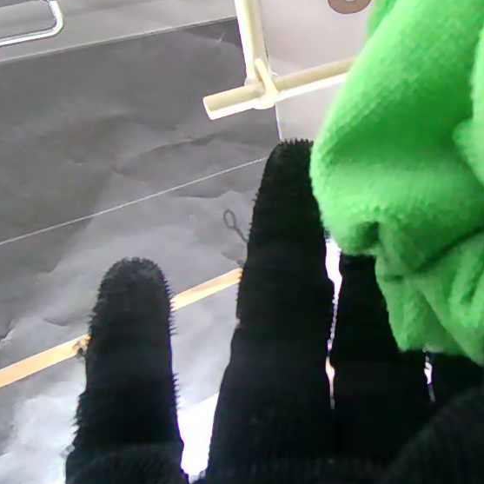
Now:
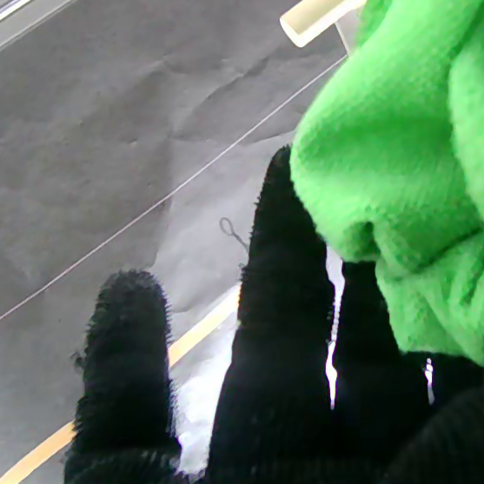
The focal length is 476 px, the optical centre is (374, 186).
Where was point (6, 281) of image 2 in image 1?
out of view
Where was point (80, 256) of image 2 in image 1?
out of view
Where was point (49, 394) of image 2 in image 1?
out of view
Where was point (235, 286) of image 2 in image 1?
hidden
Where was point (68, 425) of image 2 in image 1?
out of view
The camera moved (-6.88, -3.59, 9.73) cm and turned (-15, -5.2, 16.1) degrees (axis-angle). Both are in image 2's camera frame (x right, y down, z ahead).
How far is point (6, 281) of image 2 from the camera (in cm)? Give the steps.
In image 1: out of view, so can't triangulate
Estimated depth: about 41.6 cm
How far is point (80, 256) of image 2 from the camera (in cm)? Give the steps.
In image 1: out of view, so can't triangulate
Estimated depth: about 44.0 cm
